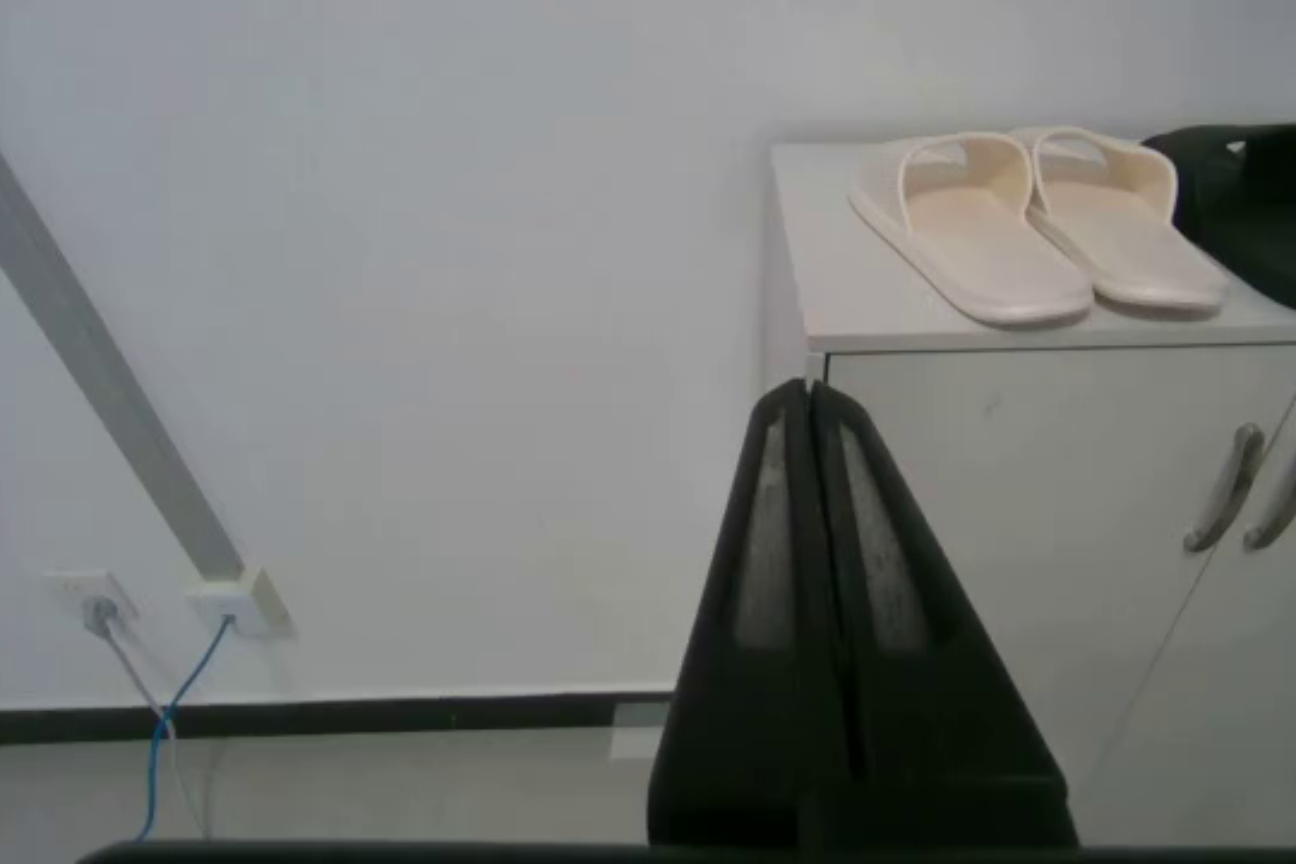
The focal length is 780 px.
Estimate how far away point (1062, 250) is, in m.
0.35
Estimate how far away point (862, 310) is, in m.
0.32
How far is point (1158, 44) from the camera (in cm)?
48.0
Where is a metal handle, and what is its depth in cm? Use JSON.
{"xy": [1266, 531], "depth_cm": 38.3}
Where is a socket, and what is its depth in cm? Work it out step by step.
Position in the image: (248, 601)
Edges: (204, 619), (278, 597)
Size in the image = sqrt((278 - 204)^2 + (619 - 597)^2) = 77 px
True size: about 6.7 cm
Depth = focal length * true size / size in the image = 780 * 6.7 / 77 = 67.9 cm
